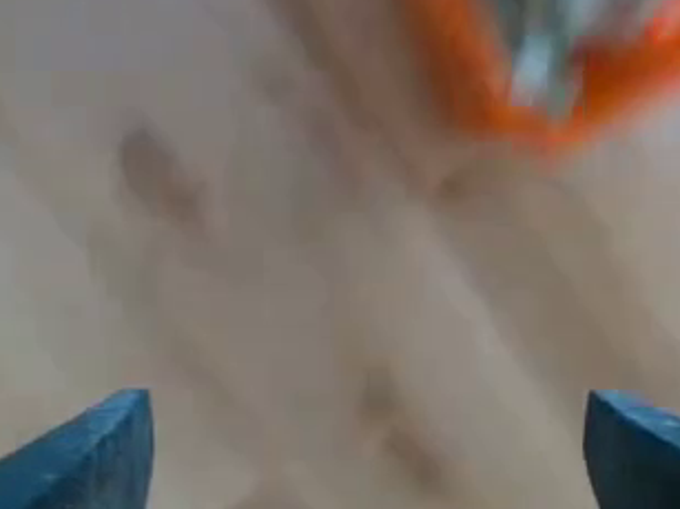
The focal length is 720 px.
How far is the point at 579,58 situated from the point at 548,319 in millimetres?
92

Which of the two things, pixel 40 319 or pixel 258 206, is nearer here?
pixel 40 319

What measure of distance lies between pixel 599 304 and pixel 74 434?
0.739ft

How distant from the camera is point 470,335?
25.6cm

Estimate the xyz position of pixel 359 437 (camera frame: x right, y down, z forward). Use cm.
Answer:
(0.7, 6.3, 24.3)

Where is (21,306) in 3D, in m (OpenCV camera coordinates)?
(-0.098, 0.016, 0.217)

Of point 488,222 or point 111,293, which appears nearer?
point 111,293

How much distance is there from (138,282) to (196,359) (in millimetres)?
31

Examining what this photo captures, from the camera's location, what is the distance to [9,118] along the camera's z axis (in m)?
0.220

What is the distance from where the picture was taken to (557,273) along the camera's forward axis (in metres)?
0.267

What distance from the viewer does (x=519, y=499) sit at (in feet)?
0.846

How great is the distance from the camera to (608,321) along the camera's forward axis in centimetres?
27.2

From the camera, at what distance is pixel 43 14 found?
0.737ft

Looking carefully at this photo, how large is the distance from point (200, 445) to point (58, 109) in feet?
0.380

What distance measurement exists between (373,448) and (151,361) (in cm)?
8.0

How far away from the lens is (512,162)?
26.5 cm

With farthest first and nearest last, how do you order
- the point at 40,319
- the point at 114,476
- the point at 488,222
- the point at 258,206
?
1. the point at 488,222
2. the point at 258,206
3. the point at 40,319
4. the point at 114,476

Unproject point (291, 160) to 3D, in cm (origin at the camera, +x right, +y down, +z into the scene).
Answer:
(-1.7, -3.1, 24.3)

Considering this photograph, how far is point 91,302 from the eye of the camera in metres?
0.222

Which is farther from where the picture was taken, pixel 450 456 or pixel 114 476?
pixel 450 456

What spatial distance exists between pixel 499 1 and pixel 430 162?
0.059 metres

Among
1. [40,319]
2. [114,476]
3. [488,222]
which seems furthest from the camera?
[488,222]

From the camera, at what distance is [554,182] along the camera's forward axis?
26.9cm
